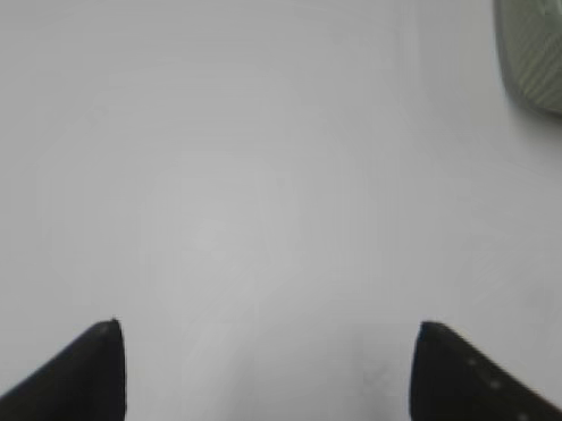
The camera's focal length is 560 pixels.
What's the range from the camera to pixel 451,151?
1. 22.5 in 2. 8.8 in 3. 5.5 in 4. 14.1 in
4
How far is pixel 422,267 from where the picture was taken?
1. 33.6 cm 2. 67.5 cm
1
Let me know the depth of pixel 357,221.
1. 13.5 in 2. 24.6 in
1
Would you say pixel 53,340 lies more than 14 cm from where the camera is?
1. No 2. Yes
2
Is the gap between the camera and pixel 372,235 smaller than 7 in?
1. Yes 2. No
2
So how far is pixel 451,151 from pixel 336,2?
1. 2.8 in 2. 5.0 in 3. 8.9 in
2
